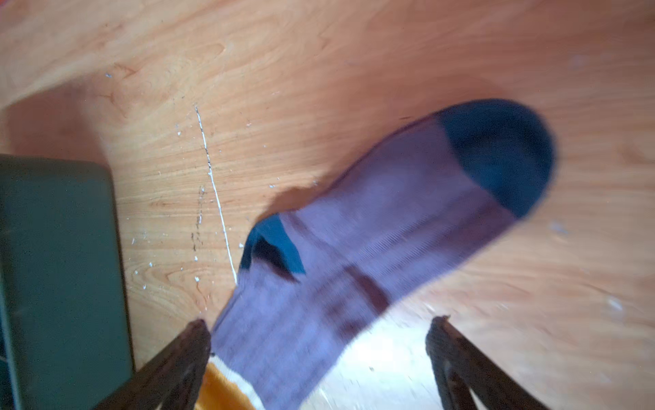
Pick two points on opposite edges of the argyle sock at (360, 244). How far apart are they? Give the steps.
Physical span ~ 28.6 cm
Edge pixels: (220, 364), (524, 106)
Span in pixels = sqrt((524 - 220)**2 + (364 - 106)**2) = 399 px
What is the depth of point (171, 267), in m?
0.231
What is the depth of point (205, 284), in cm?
21.5
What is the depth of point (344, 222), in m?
0.152
